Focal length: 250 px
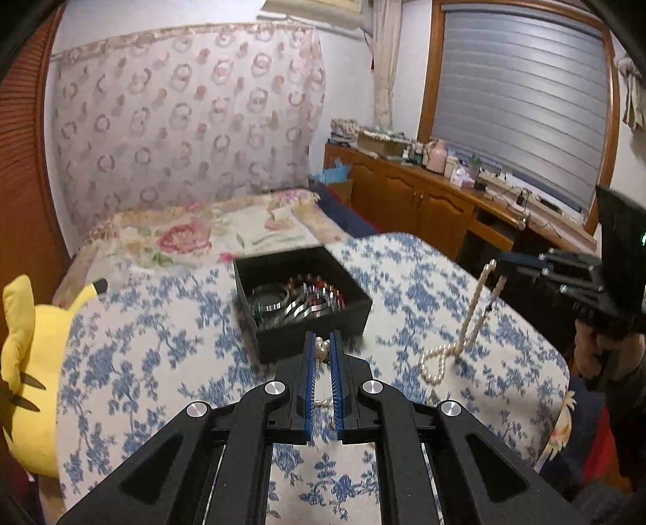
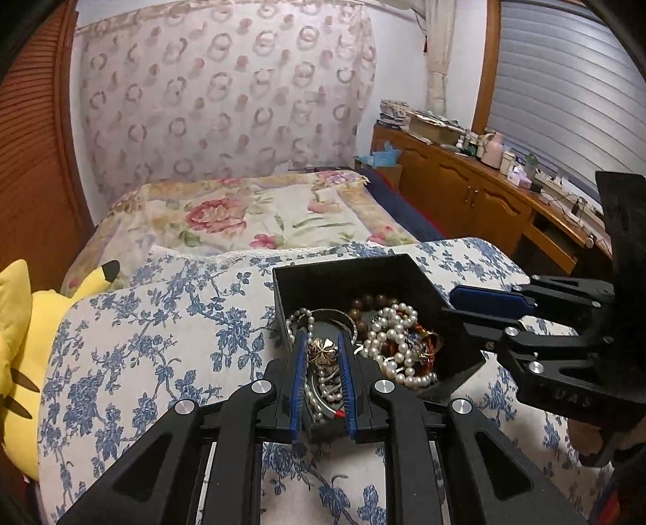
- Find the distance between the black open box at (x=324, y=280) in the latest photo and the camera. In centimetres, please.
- 22cm.
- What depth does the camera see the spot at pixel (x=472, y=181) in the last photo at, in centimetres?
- 125cm.
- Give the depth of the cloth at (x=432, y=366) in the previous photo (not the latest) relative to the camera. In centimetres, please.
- 26cm.
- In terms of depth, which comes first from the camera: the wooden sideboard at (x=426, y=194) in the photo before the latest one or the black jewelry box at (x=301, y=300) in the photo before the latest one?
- The black jewelry box.
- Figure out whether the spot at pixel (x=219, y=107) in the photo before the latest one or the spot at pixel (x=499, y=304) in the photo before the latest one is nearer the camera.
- The spot at pixel (x=499, y=304) in the photo before the latest one.
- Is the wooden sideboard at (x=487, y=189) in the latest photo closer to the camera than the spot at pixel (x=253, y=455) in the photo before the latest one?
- No.
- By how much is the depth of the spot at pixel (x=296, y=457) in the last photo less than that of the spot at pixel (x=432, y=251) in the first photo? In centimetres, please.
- 37cm.
